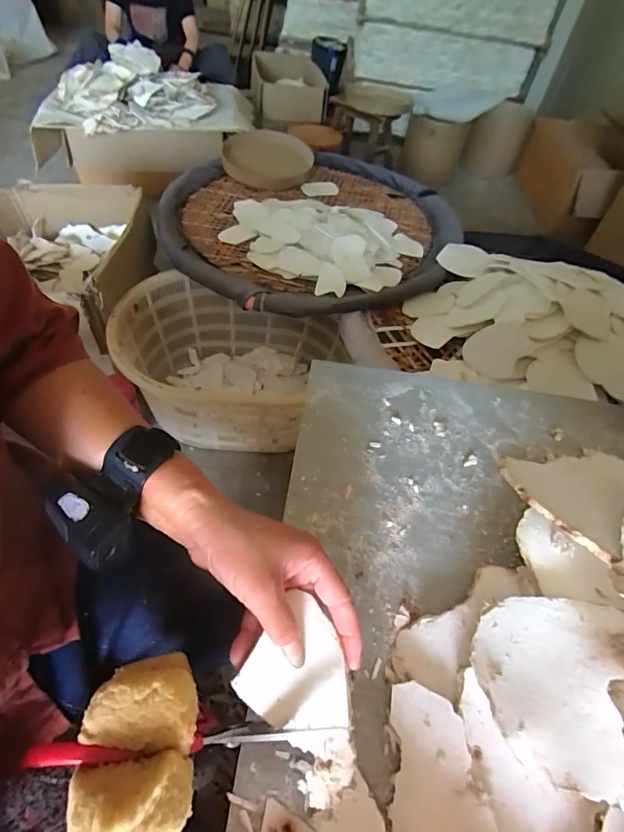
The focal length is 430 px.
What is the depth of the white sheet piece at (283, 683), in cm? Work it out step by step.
Endpoints: (320, 607), (253, 713)
Actual size ≈ 8.2 cm
Size in pixels = sqrt((320 - 253)^2 + (713 - 607)^2) = 125 px
Distance = focal length * actual size / size in pixels = 430 * 8.2 / 125 = 28.2 cm
